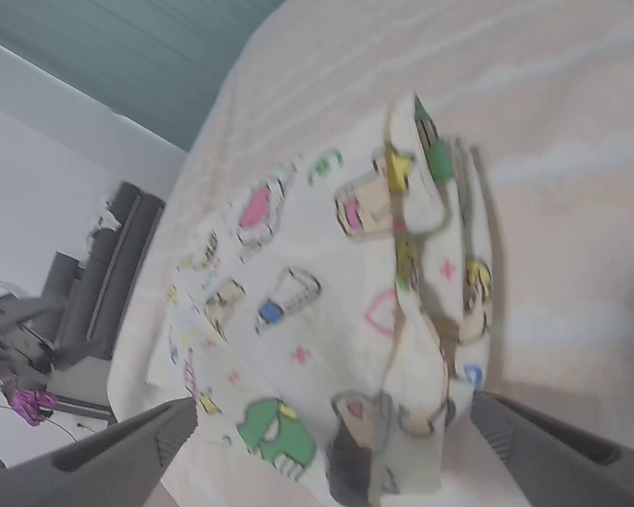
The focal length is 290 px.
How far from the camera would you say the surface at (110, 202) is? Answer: 1821 millimetres.
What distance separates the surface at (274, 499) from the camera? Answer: 149 millimetres.
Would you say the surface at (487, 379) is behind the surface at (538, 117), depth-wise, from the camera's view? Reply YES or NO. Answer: NO.
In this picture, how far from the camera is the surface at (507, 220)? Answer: 123 millimetres.
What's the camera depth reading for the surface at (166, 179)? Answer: 2105 millimetres.
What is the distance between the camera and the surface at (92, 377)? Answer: 1649 millimetres.
